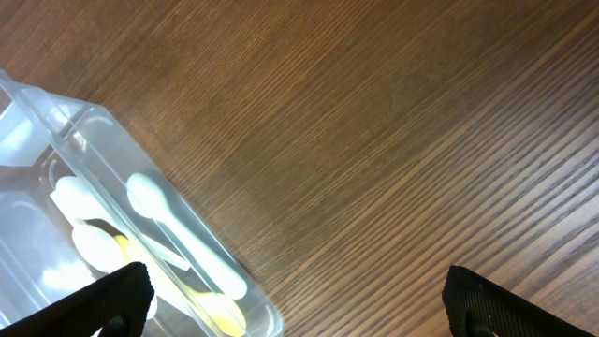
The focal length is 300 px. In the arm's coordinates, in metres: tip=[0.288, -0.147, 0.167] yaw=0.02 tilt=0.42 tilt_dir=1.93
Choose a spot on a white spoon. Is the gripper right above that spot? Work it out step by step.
White spoon: at (146, 195)
Where the gripper would land: (326, 199)
Error right in the image ≈ -0.168 m
Error up in the image ≈ 0.001 m
Image right, in the arm's axes = (cos(yaw), sin(yaw)) = (cos(0.02), sin(0.02)) = (1.000, 0.020)
Image up, in the arm's axes = (-sin(yaw), cos(yaw)) = (-0.020, 1.000)
Move = error right × image right + error up × image up = -0.168 × (1.000, 0.020) + 0.001 × (-0.020, 1.000) = (-0.168, -0.002) m
Target = tip + move = (0.288, -0.147) + (-0.168, -0.002) = (0.120, -0.149) m
Length of the move = √((-0.168)² + (-0.002)²) = 0.168 m
Lined up (within 0.02 m)? 0.168 ≥ 0.02, so no
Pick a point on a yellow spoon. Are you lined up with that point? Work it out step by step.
Yellow spoon: at (221, 309)
Where the gripper would land: (326, 199)
Error right in the image ≈ -0.094 m
Error up in the image ≈ -0.101 m
Image right, in the arm's axes = (cos(yaw), sin(yaw)) = (cos(0.02), sin(0.02)) = (1.000, 0.020)
Image up, in the arm's axes = (-sin(yaw), cos(yaw)) = (-0.020, 1.000)
Move = error right × image right + error up × image up = -0.094 × (1.000, 0.020) + (-0.101) × (-0.020, 1.000) = (-0.092, -0.103) m
Target = tip + move = (0.288, -0.147) + (-0.092, -0.103) = (0.196, -0.250) m
Length of the move = √((-0.092)² + (-0.103)²) = 0.138 m
Lined up (within 0.02 m)? 0.138 ≥ 0.02, so no
